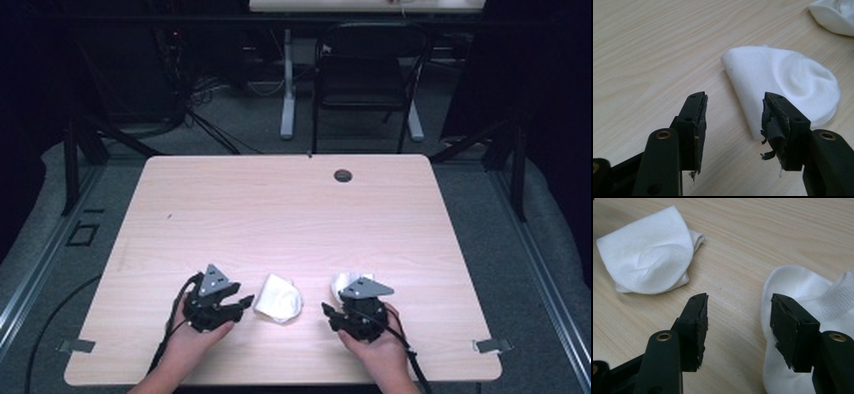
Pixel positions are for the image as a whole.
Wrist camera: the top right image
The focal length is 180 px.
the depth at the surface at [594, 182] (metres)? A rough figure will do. 0.05m
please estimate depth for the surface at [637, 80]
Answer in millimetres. 166mm
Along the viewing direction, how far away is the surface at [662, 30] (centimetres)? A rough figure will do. 20cm
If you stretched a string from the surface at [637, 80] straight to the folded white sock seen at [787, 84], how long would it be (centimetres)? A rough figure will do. 14cm
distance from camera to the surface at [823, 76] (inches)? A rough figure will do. 6in
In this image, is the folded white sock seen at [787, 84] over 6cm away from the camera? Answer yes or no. yes
